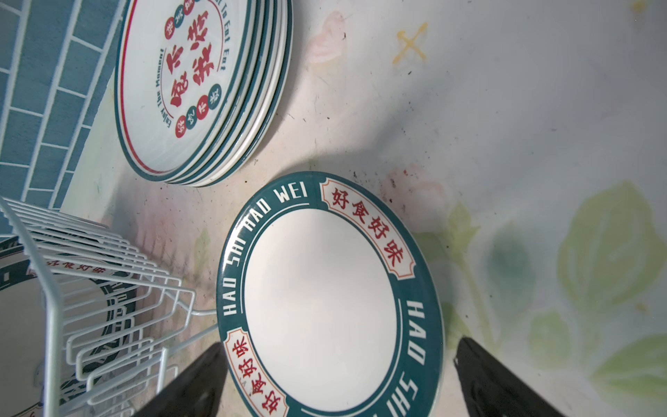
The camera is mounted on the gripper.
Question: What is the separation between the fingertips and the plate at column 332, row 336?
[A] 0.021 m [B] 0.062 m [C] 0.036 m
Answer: [B] 0.062 m

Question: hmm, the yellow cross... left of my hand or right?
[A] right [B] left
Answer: [A] right

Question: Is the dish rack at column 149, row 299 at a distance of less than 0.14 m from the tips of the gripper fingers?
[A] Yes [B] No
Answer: [B] No

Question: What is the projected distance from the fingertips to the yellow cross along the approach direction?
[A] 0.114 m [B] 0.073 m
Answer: [A] 0.114 m

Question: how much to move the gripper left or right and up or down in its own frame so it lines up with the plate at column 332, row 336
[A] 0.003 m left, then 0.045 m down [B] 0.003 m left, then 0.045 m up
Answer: [A] 0.003 m left, then 0.045 m down

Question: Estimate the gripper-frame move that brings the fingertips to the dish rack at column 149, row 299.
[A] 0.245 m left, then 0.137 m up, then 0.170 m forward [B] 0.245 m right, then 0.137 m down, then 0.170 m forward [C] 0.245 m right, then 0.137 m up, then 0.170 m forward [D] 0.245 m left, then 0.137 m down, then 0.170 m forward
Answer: [D] 0.245 m left, then 0.137 m down, then 0.170 m forward

